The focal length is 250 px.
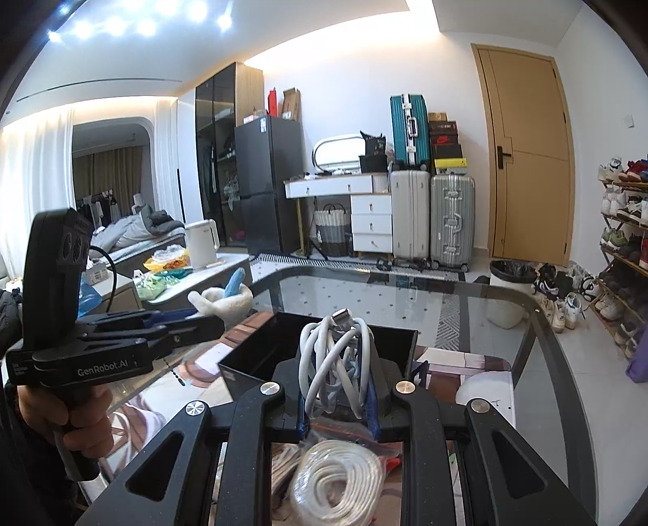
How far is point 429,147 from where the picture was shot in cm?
162.5

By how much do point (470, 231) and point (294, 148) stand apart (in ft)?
6.127

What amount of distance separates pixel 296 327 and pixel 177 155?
3598 millimetres

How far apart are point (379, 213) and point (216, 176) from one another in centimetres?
203.8

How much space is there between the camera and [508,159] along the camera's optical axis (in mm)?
1636

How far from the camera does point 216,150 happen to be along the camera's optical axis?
7.909 ft

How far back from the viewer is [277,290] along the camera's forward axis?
62.5 cm

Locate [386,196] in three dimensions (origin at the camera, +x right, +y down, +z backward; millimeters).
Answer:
(391, -663, -1858)

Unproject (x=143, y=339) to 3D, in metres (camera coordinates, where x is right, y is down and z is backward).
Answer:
(-0.110, 0.034, -0.107)

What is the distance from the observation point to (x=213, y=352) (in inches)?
13.74

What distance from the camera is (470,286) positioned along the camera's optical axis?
1.758ft

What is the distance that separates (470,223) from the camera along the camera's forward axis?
1.612 meters

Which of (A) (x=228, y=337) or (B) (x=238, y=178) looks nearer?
(A) (x=228, y=337)

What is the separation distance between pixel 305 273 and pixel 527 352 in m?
0.591

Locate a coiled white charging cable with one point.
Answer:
[334, 360]

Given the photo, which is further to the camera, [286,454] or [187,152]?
[187,152]

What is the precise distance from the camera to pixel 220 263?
114.8cm

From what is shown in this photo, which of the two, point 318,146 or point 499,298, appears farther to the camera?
point 318,146
